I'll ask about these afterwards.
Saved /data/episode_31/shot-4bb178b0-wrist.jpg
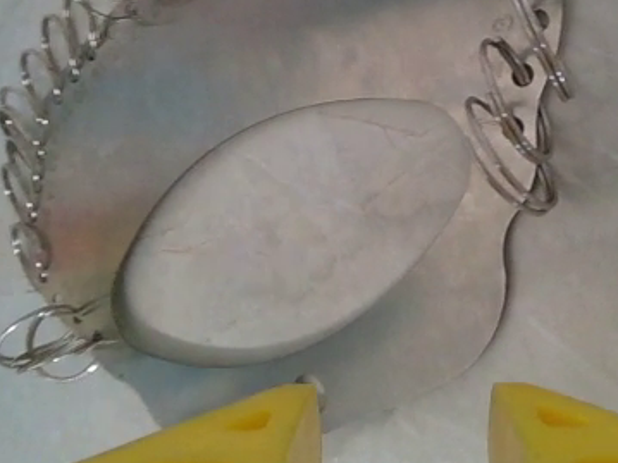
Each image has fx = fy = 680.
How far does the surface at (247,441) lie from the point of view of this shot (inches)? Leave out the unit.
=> 3.1
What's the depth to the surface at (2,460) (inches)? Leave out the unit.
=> 9.9
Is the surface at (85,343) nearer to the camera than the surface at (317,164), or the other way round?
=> surface at (317,164)
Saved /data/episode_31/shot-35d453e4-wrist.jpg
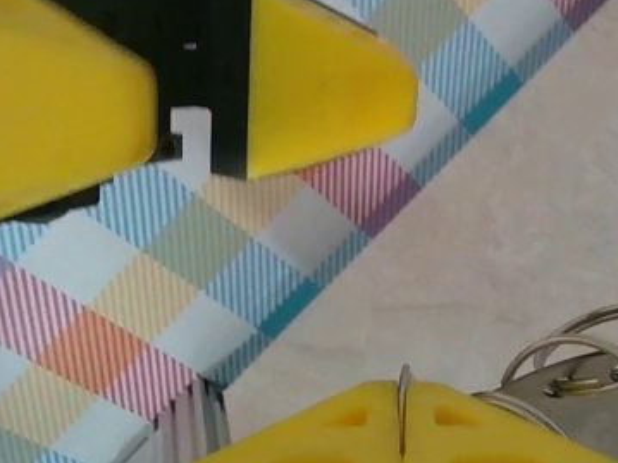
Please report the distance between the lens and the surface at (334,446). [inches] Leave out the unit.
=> 3.0
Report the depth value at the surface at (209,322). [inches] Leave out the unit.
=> 32.5
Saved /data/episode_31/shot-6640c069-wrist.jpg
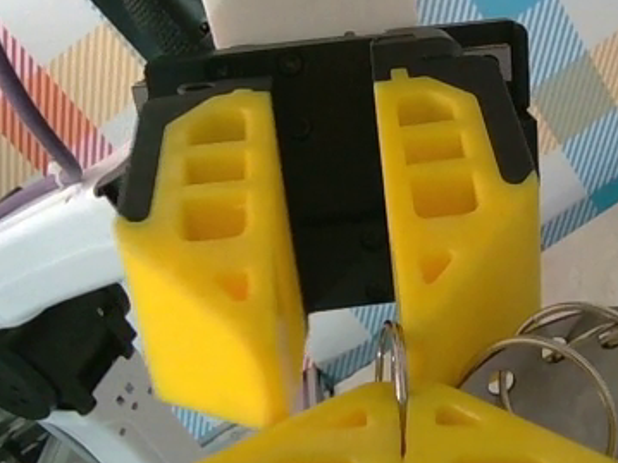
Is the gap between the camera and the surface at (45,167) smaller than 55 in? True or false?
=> true
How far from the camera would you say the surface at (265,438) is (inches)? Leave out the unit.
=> 3.1
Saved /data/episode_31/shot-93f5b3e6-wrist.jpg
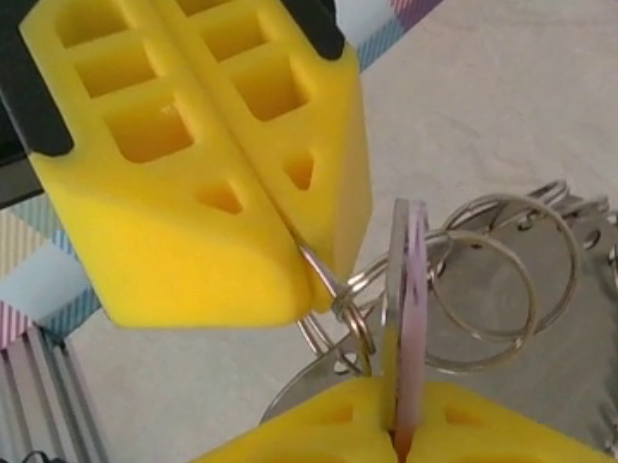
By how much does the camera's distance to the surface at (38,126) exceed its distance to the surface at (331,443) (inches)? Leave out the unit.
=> 0.8
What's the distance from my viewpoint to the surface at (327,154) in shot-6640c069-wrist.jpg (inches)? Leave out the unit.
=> 6.3
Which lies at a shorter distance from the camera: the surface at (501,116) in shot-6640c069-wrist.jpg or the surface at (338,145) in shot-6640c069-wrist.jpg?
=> surface at (501,116) in shot-6640c069-wrist.jpg
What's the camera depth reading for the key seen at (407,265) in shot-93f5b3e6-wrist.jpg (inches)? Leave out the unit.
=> 3.2
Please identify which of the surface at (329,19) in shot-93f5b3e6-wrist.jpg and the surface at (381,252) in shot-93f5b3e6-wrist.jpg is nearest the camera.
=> surface at (329,19) in shot-93f5b3e6-wrist.jpg
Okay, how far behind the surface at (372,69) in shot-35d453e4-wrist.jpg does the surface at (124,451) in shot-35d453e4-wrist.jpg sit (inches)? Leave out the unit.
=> 26.9
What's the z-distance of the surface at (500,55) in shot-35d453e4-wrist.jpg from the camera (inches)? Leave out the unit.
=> 29.8
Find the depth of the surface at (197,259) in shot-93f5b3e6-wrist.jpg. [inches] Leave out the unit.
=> 3.7
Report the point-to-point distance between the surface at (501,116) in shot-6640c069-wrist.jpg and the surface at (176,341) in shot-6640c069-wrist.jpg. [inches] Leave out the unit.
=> 2.7
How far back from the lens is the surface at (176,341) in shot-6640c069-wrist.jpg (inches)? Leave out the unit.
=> 4.2
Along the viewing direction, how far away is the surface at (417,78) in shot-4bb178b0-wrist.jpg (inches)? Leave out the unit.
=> 5.2
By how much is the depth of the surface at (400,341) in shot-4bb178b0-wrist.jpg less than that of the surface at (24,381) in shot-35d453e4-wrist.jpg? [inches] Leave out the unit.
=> 26.0
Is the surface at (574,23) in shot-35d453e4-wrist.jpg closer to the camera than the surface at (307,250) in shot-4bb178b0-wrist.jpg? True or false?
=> false
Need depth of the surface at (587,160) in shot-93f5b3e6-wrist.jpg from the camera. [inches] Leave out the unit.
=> 23.5
